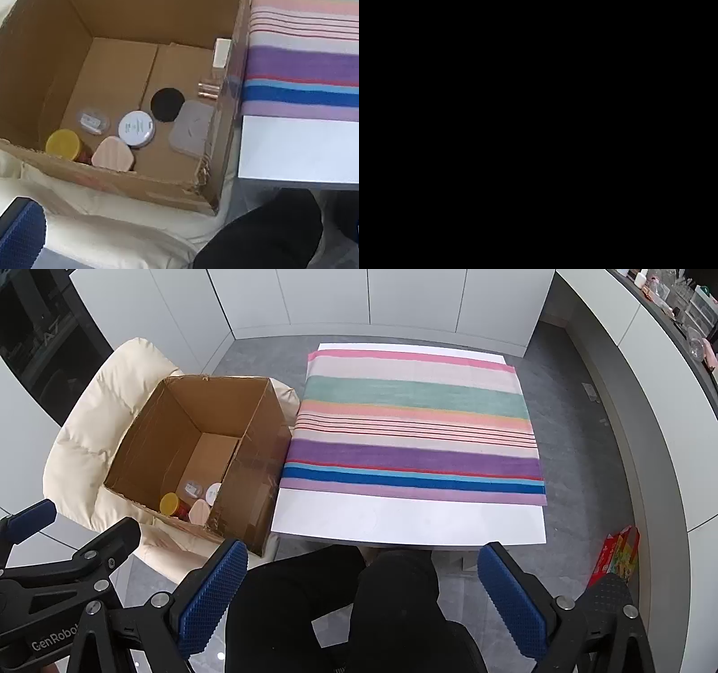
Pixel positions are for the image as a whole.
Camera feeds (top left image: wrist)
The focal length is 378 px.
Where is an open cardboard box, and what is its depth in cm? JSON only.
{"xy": [32, 43], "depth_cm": 51.2}
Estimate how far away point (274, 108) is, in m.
0.530
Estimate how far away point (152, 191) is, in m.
0.409
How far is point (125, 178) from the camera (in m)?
0.355
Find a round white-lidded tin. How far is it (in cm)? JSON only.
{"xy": [136, 127], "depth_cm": 56.5}
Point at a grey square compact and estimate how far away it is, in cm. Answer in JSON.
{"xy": [193, 129], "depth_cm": 54.9}
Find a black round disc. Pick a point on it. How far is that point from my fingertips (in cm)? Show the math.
Where the fingertips would meet: at (200, 194), depth ≈ 13.1 cm
Black round disc: at (167, 104), depth ≈ 58.7 cm
Forward = object depth - fingertip depth = 58.7 - 13.1 = 45.6 cm
Right of the fingertips ≈ -5.2 cm
Down from the fingertips ≈ -2.1 cm
Total distance = sqrt(forward^2 + right^2 + down^2) = sqrt(45.6^2 + (-5.2)^2 + (-2.1)^2) = 45.9 cm
